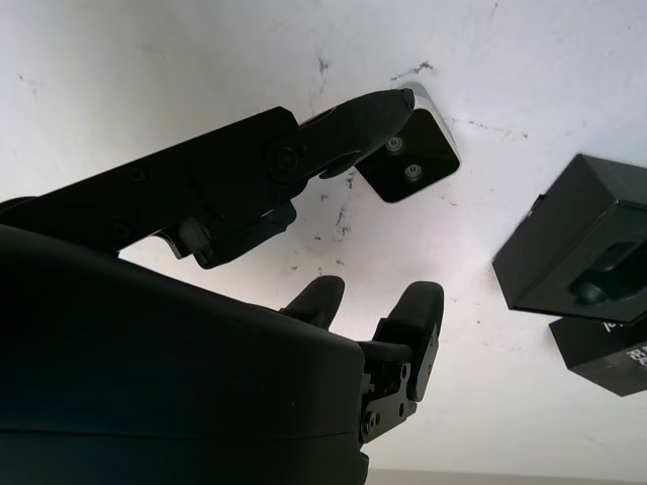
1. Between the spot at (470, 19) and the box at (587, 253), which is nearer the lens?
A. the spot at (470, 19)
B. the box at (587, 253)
A.
